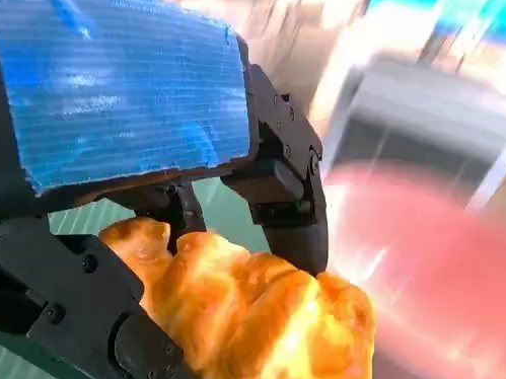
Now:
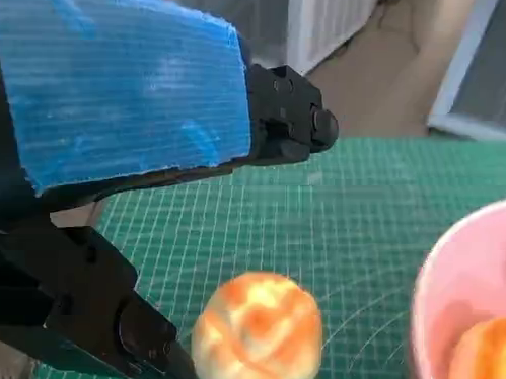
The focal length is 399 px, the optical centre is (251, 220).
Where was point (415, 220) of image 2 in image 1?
hidden
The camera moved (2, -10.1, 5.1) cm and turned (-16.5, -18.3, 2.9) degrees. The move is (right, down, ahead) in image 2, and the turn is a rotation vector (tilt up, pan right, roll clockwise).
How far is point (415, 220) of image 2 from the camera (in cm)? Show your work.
Same point in image 1: hidden, so can't triangulate
Depth by eye ≈ 33.2 cm
